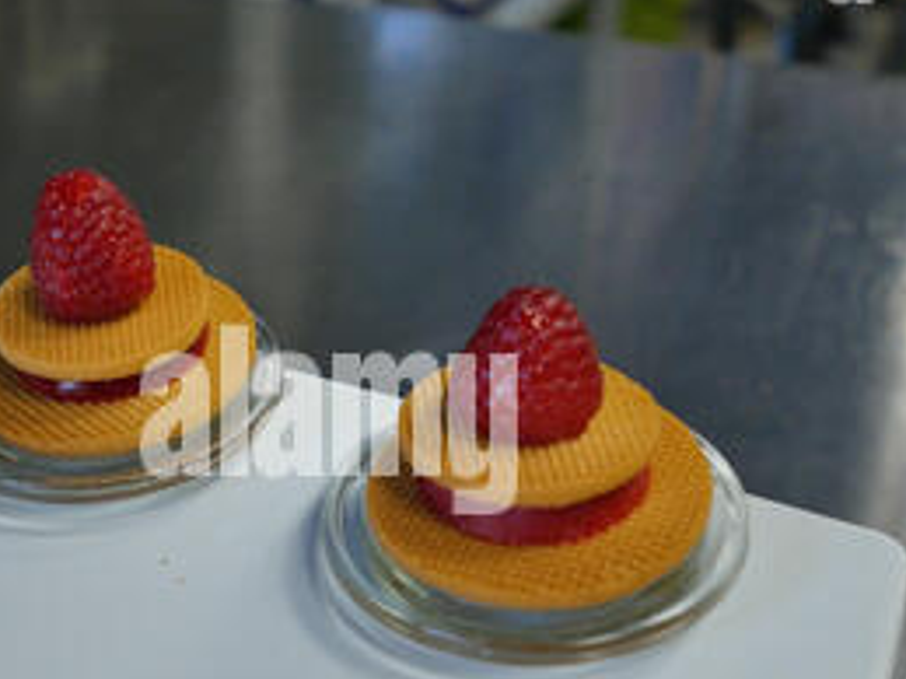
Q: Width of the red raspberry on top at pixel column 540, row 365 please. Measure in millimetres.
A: 23
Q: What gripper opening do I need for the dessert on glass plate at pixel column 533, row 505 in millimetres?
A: 78
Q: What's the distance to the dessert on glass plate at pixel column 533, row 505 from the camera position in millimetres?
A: 406
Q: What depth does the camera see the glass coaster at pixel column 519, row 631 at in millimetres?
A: 398
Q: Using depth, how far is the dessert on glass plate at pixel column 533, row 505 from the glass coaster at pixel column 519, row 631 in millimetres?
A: 24
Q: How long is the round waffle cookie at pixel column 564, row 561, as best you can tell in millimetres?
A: 59
